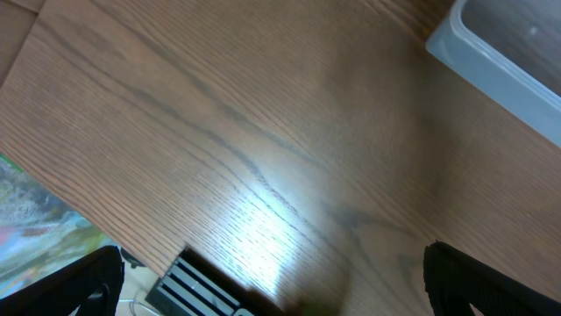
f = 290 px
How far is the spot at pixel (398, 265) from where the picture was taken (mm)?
Somewhere near 360 mm.
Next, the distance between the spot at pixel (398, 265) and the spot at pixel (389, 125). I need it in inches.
Roughly 7.0 in in a straight line.
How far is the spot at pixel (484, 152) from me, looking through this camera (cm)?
The spot at pixel (484, 152) sits about 33.3 cm away.
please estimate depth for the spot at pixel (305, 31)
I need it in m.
0.342 m.
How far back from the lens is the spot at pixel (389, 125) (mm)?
The depth is 343 mm.
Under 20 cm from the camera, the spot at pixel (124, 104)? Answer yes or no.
No
